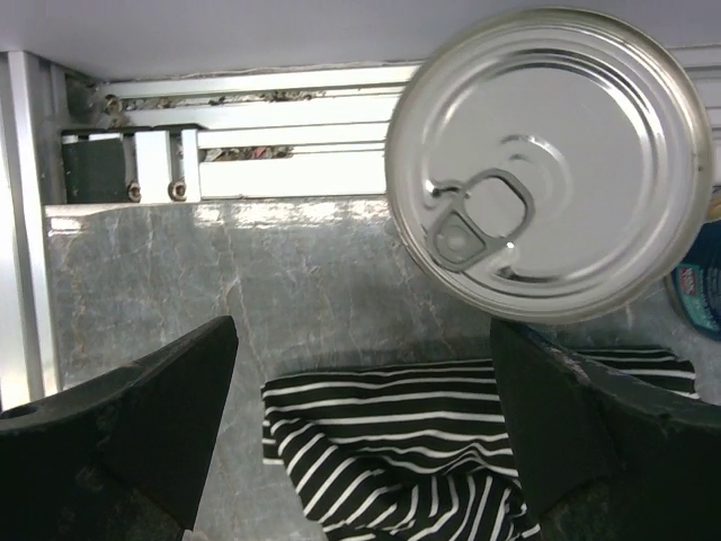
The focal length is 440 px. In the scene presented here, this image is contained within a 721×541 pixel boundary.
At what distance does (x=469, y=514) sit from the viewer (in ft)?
0.658

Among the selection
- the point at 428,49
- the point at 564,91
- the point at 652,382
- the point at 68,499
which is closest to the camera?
the point at 68,499

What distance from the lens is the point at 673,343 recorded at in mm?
223

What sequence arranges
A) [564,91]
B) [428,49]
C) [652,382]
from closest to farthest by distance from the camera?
[564,91], [652,382], [428,49]

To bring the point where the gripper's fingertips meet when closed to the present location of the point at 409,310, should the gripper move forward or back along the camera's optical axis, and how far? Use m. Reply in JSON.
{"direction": "forward", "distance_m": 0.087}

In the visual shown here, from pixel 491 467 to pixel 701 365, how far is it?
0.405ft

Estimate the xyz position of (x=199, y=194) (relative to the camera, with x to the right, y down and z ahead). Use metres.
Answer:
(-0.098, -0.044, 0.257)

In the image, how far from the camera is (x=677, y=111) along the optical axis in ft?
0.355

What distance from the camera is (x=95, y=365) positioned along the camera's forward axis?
0.858 feet

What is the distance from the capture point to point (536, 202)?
0.118m

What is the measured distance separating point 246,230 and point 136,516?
0.173 metres

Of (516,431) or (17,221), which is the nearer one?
(516,431)

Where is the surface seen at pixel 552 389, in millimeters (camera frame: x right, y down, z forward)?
(42, 27, 99)

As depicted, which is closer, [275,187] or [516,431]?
[516,431]

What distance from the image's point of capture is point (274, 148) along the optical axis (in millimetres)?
254

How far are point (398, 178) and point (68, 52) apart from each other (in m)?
0.239

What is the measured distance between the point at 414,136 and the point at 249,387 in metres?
0.186

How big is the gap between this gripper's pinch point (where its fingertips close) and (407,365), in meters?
0.092

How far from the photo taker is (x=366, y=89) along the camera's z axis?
10.30 inches

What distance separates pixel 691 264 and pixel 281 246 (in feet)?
0.656

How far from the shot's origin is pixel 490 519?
0.201m

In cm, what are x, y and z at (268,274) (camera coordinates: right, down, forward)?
(-5.4, 0.3, 24.3)

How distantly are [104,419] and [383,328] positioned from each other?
0.570 feet

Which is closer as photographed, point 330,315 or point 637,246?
point 637,246

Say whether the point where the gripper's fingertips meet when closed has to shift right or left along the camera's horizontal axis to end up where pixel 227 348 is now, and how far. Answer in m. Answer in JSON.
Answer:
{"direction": "left", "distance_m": 0.043}

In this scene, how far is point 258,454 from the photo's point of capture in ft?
0.841

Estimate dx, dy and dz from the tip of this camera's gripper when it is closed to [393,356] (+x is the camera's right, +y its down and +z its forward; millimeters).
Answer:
(17, 28, 91)
